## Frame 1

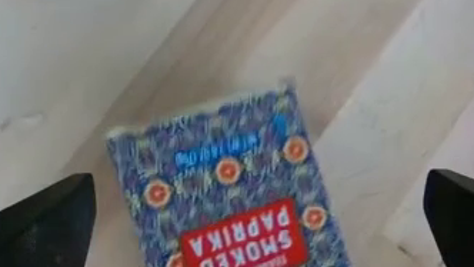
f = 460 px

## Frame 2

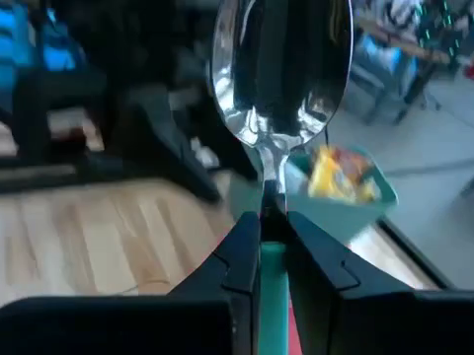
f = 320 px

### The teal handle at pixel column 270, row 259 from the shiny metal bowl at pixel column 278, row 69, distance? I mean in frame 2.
Estimated: 0.057 metres.

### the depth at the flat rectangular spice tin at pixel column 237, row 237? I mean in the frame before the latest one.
It's 0.149 metres away.

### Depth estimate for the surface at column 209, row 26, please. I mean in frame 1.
Depth: 0.192 metres.

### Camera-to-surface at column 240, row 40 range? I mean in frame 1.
Close to 0.195 metres.

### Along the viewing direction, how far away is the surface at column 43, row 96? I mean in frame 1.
That's 0.178 metres.

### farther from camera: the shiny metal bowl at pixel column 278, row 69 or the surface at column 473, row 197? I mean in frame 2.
My answer is the surface at column 473, row 197.

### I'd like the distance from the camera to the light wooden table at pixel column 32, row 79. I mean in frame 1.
I'd say 0.178 metres.

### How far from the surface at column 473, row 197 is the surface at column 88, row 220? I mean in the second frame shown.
3.387 metres

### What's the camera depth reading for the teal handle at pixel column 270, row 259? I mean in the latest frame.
It's roughly 0.093 metres from the lens.

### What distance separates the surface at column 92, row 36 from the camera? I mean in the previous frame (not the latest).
Roughly 0.183 metres from the viewpoint.

